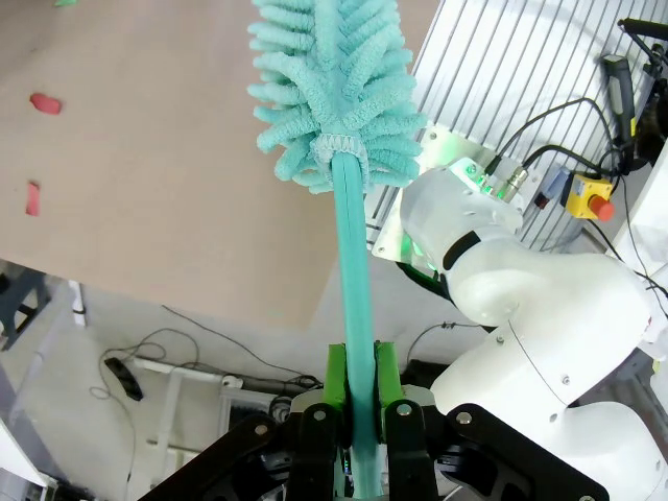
pixel x=585, y=222 depth estimate: 25.9 inches
distant one of pixel x=100, y=304, pixel x=53, y=23: pixel x=100, y=304
pixel x=68, y=32 or pixel x=464, y=39 nearer camera: pixel x=68, y=32
camera-to-pixel x=402, y=481 distance: 2.9 inches
